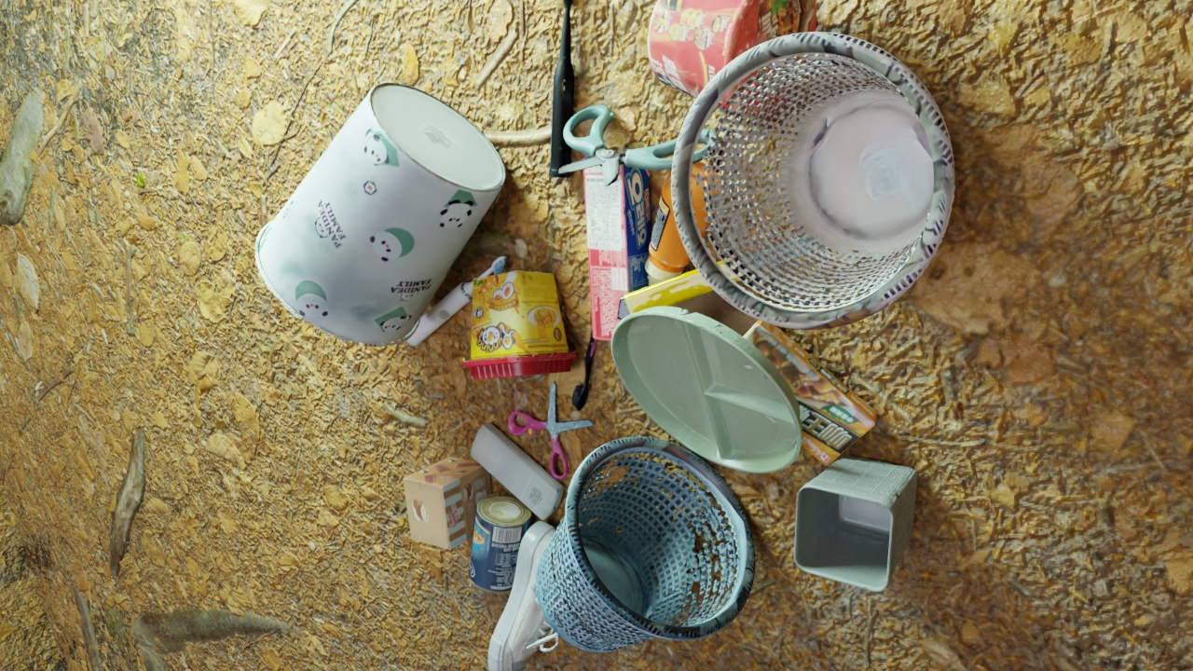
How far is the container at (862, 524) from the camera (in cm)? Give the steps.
Edge pixels: (855, 458), (855, 586)
Physical size ~ 12.4 cm
Size in pixels = 586 - 458 = 128 px
Focal length ~ 860 px
Distance from the camera = focal length * physical size / size in pixels = 860 * 12.4 / 128 = 83.3 cm
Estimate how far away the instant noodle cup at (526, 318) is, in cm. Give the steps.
Edge pixels: (469, 353), (576, 353)
Physical size ~ 13.0 cm
Size in pixels = 576 - 469 = 107 px
Distance from the camera = focal length * physical size / size in pixels = 860 * 13.0 / 107 = 104.5 cm
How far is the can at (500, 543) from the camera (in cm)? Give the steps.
Edge pixels: (507, 496), (493, 591)
Physical size ~ 13.1 cm
Size in pixels = sqrt((507 - 493)**2 + (591 - 496)**2) = 96 px
Distance from the camera = focal length * physical size / size in pixels = 860 * 13.1 / 96 = 117.4 cm
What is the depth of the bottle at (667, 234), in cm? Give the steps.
Edge pixels: (695, 162), (670, 278)
Physical size ~ 12.6 cm
Size in pixels = sqrt((695 - 670)**2 + (278 - 162)**2) = 119 px
Distance from the camera = focal length * physical size / size in pixels = 860 * 12.6 / 119 = 91.1 cm
